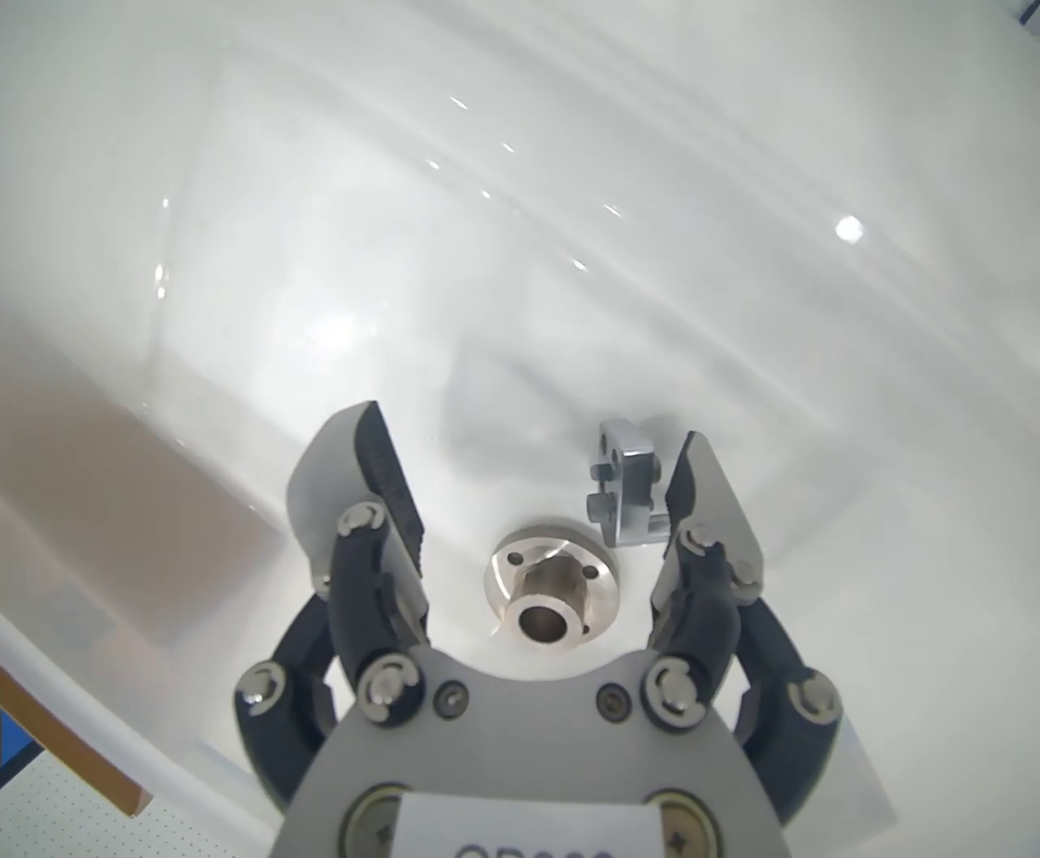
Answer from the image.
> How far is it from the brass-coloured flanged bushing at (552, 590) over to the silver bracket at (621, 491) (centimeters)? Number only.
5.3
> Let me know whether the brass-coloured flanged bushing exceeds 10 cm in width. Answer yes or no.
no
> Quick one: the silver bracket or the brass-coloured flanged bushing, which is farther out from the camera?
brass-coloured flanged bushing
